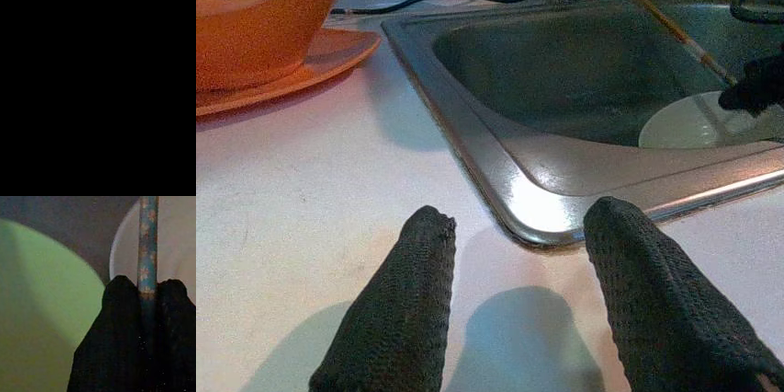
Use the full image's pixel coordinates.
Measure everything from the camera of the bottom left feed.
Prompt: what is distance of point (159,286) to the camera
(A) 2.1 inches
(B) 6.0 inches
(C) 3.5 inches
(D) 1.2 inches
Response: C

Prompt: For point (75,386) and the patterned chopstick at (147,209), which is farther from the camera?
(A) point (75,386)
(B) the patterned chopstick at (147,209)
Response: B

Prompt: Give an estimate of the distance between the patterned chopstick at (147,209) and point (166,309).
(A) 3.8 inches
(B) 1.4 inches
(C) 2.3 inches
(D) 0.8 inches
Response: B

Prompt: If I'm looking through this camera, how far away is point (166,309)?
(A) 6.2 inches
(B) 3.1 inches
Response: B

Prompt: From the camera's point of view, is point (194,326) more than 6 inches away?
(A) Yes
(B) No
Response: B

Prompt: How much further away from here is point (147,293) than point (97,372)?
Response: 1.0 inches

